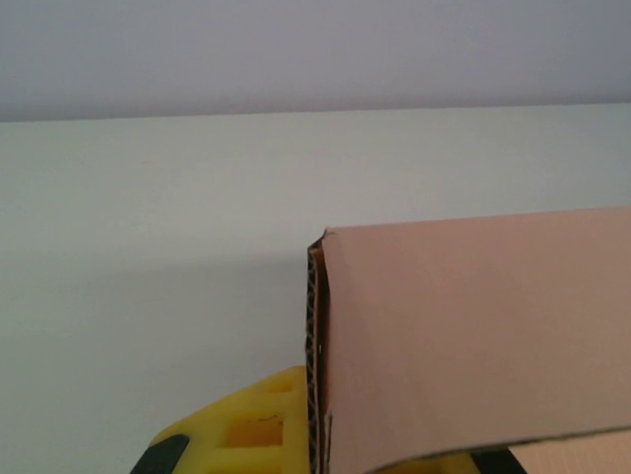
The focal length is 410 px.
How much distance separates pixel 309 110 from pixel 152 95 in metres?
0.197

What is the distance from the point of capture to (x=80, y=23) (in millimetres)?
420

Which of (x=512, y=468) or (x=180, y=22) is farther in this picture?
(x=180, y=22)

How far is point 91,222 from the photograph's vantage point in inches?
13.34

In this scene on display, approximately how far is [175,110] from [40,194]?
0.204 m

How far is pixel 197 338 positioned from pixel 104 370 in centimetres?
5.9

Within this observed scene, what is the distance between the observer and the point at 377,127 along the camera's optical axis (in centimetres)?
50.6

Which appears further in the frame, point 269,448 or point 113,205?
point 113,205

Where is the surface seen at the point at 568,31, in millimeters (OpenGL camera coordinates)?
(323, 262, -519)

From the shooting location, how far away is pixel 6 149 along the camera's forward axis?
397 millimetres

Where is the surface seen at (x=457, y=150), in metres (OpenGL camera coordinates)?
(0.169, 0.103, -0.487)

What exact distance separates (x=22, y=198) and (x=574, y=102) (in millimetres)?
707

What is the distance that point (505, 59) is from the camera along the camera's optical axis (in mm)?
534

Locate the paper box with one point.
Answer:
[479,341]

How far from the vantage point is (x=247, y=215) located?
0.367 m

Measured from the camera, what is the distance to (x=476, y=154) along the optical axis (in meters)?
0.486

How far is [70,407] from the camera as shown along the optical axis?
0.768ft

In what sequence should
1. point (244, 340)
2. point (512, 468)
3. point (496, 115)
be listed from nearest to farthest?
point (512, 468), point (244, 340), point (496, 115)
